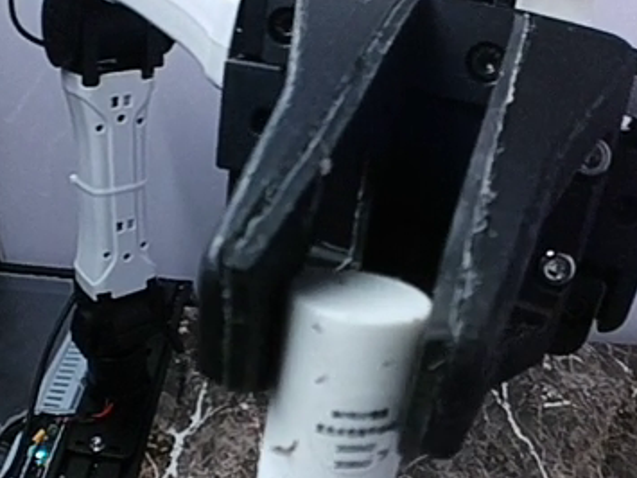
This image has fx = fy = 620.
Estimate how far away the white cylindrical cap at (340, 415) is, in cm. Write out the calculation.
Real size ≈ 1.4 cm
Opposite edges: (271, 401), (400, 428)
Size in pixels = sqrt((400 - 271)^2 + (428 - 401)^2) = 132 px
Distance = focal length * real size / size in pixels = 620 * 1.4 / 132 = 6.6 cm
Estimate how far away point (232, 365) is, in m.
0.062
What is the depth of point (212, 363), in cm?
6.3
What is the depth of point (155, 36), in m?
0.419
